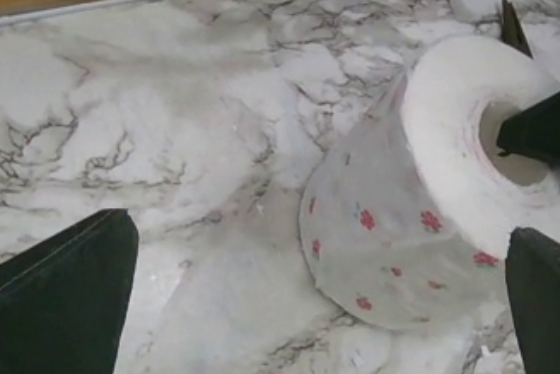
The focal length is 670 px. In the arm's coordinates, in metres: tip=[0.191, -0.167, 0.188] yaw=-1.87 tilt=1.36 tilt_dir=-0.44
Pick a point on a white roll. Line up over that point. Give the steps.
White roll: at (414, 204)
Where the gripper would land: (99, 357)
Offset right in the picture ≈ 0.089 m
Offset up in the picture ≈ 0.054 m
Picture right, in the arm's axes = (cos(yaw), sin(yaw)) = (cos(-1.87), sin(-1.87)) = (-0.295, -0.956)
Picture up, in the arm's axes = (-sin(yaw), cos(yaw)) = (0.956, -0.295)
Move = offset right × picture right + offset up × picture up = 0.089 × (-0.295, -0.956) + 0.054 × (0.956, -0.295) = (0.025, -0.101) m
Target = tip + move = (0.191, -0.167) + (0.025, -0.101) = (0.216, -0.268) m
Distance to move = √(0.025² + (-0.101)²) = 0.104 m
Lined up to begin with (within 0.02 m)? 0.104 ≥ 0.02, so no
